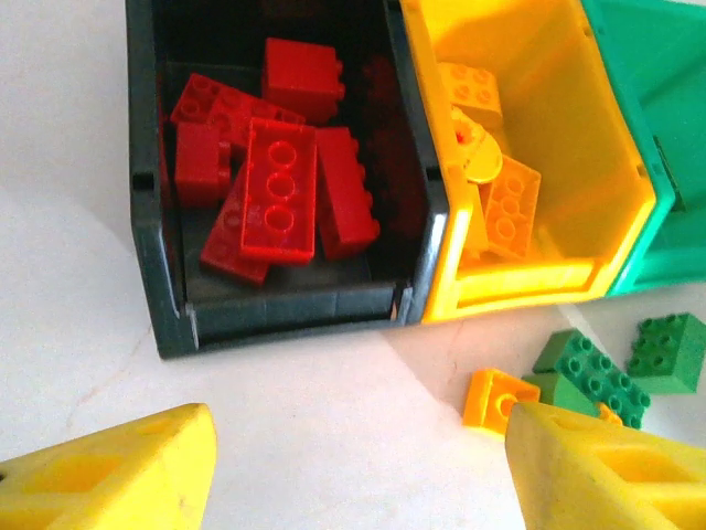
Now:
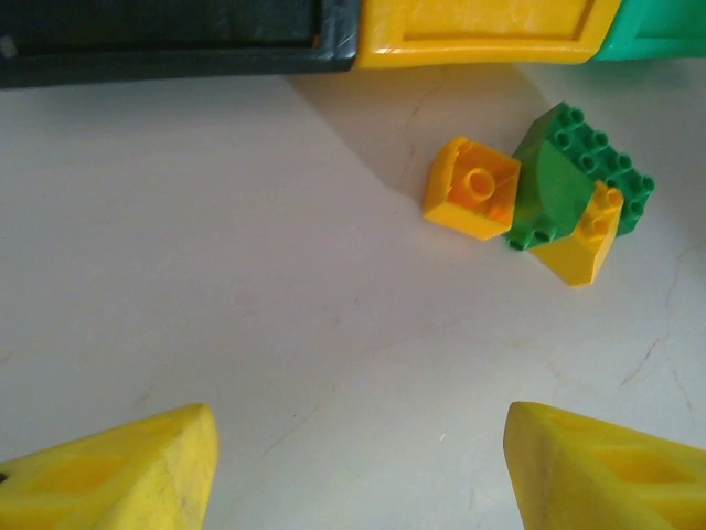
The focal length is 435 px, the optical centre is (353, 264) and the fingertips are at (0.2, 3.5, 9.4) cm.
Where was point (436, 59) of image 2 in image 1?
[479, 312]
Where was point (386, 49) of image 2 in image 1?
[444, 314]
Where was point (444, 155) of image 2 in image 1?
[481, 381]
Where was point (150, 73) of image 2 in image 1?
[278, 341]
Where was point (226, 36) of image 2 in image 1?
[332, 315]
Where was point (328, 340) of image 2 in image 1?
out of view
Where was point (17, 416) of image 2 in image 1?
out of view
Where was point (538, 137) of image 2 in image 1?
[555, 361]
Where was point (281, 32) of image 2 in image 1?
[370, 311]
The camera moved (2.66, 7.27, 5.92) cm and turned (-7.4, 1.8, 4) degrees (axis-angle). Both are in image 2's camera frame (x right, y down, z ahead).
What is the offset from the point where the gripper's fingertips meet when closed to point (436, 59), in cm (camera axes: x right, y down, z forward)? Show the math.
Match in image 1: (479, 312)
Lens distortion: small
With the camera's turn undone = (479, 312) rotated by (7.4, -1.8, -4) degrees = (465, 247)
Disparity in y = 247 - 59 = 188 px
Pixels from centre = 247 - 264 = -17 px
Depth = (focal length * move down - pixels from centre * move ahead) / disparity = (435 * 7.27 - (-17) * 5.92) / 188 = (3162.45 - (-100.64)) / 188 = 3263.09 / 188 = 17.4 cm
Right of the camera = (x - centre x) * depth / focal length = (436 - 353) * 17.4 / 435 = 3.3 cm
Down from the camera = (y - centre y) * depth / focal length = (59 - 264) * 17.4 / 435 = -8.2 cm
From the fingertips = (right, down, depth) - fingertips = (3.3, -8.2, 17.4) - (0.2, 3.5, 9.4) = (3.1, -11.7, 8.0) cm
Between the fingers? no
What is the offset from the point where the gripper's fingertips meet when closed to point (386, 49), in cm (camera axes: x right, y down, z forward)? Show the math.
Match in image 1: (444, 314)
Lens distortion: small
With the camera's turn undone = (444, 314) rotated by (7.4, -1.8, -4) degrees = (431, 252)
Disparity in y = 252 - 49 = 203 px
Pixels from centre = 252 - 264 = -12 px
Depth = (focal length * move down - pixels from centre * move ahead) / disparity = (435 * 7.27 - (-12) * 5.92) / 203 = (3162.45 - (-71.04)) / 203 = 3233.49 / 203 = 15.9 cm
Right of the camera = (x - centre x) * depth / focal length = (386 - 353) * 15.9 / 435 = 1.2 cm
Down from the camera = (y - centre y) * depth / focal length = (49 - 264) * 15.9 / 435 = -7.9 cm
From the fingertips = (right, down, depth) - fingertips = (1.2, -7.9, 15.9) - (0.2, 3.5, 9.4) = (1.0, -11.4, 6.5) cm
Between the fingers? no
